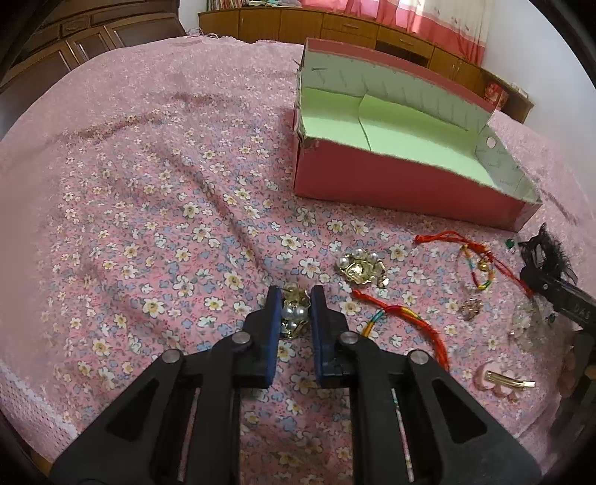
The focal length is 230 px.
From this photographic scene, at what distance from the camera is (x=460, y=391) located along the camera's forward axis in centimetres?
4.5

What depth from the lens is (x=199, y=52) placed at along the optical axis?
0.39 meters

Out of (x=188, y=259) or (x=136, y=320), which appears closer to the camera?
(x=136, y=320)

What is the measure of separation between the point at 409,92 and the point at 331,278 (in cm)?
24.5

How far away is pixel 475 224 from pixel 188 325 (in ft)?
0.74

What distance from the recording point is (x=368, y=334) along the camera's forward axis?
4.06 inches

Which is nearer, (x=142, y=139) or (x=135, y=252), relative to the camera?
(x=135, y=252)

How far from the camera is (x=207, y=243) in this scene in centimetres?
12.3

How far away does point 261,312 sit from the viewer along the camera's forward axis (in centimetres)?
9.4

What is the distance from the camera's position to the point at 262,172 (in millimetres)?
163

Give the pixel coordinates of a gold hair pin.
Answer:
[510, 382]

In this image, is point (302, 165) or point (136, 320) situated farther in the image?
point (302, 165)

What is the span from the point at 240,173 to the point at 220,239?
0.06 m

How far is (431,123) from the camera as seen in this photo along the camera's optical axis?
22.9 centimetres

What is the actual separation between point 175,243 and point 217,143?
0.331 ft

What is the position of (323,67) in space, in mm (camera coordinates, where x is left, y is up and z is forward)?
(-32, 186, 198)

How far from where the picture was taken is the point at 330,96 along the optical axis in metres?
0.22

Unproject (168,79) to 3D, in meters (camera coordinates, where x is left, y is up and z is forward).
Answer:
(0.230, 0.292, 0.298)
